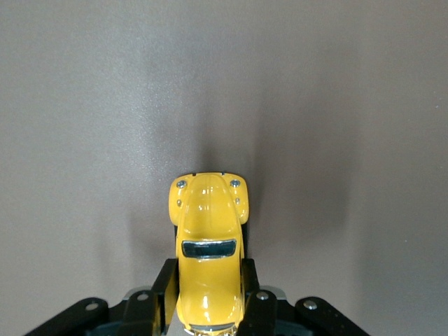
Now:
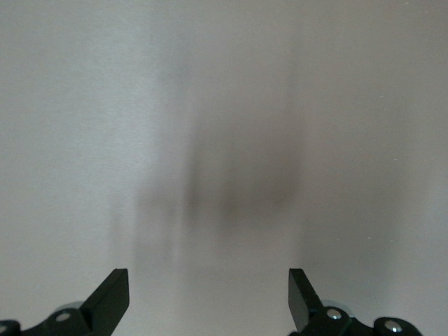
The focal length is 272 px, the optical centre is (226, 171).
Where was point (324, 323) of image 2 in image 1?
on the gripper
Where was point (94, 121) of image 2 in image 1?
[43, 98]
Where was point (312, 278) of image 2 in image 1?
[368, 295]
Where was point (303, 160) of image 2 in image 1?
[347, 130]
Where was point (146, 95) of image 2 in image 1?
[110, 54]
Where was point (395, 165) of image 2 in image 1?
out of view
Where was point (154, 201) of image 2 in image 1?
[137, 203]
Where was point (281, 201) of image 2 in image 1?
[318, 192]
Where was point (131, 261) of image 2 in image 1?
[117, 285]
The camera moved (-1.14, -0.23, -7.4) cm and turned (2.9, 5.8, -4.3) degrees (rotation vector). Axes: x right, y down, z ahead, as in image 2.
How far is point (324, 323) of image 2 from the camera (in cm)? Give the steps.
In image 1: it moves with the camera, so can't triangulate
Depth: about 9.9 cm
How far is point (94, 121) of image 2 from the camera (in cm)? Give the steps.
In image 1: (43, 98)
Lens distortion: small
Corrected for the turn = (43, 98) rotated by (-2.9, -5.8, 4.3) degrees = (9, 92)
Parallax in x = 9 - 94 = -85 px
Pixels from centre = 9 - 226 = -217 px
Depth = (focal length * move right - pixels from centre * move ahead) / parallax = (272 * (-1.14) - (-217) * (-7.4)) / (-85) = (-310.08 - 1605.8) / (-85) = -1915.88 / (-85) = 22.5 cm
